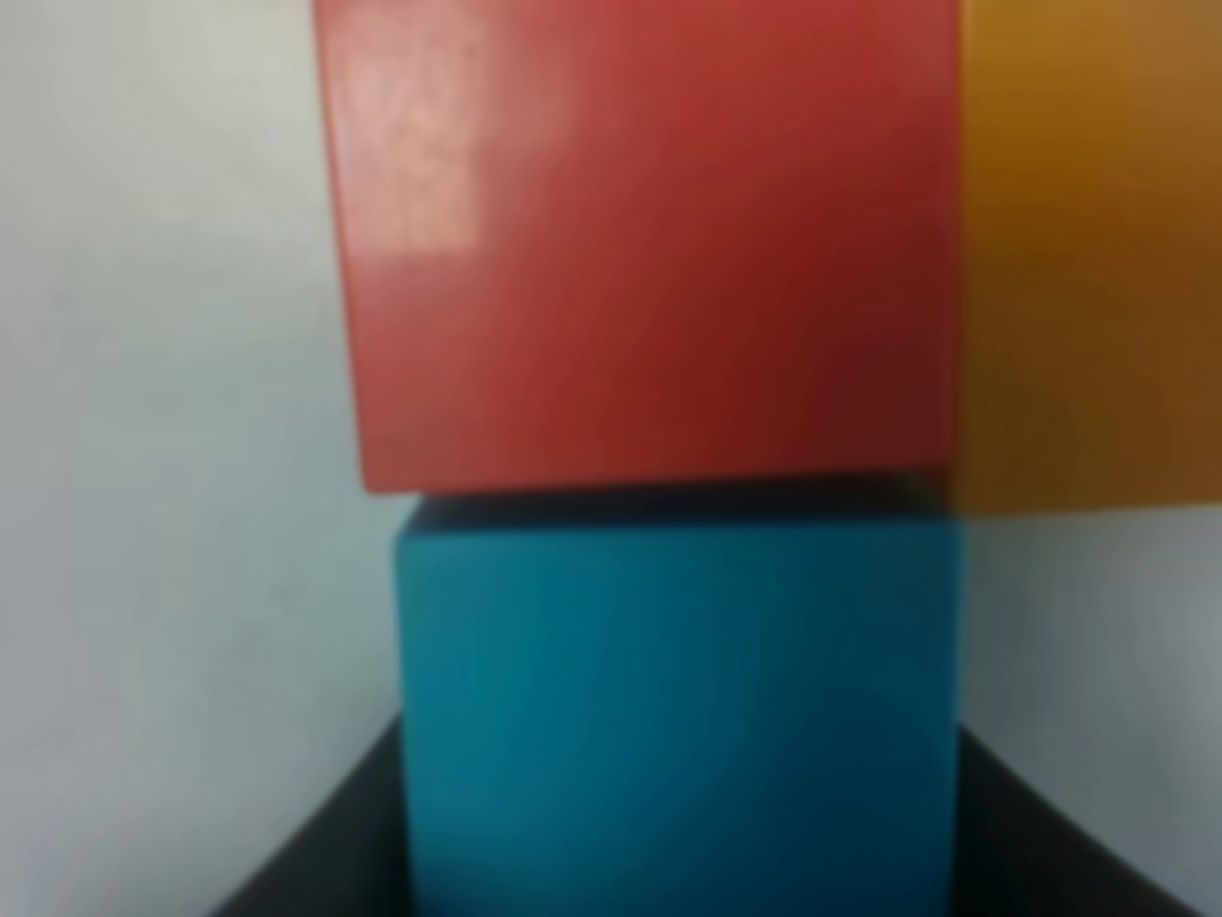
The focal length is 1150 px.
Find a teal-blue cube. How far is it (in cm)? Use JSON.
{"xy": [669, 721], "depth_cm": 8.3}
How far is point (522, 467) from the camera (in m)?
0.079
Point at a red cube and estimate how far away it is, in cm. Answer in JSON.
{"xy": [652, 230], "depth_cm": 7.6}
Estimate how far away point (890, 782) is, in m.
0.084
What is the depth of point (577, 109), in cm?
7.4
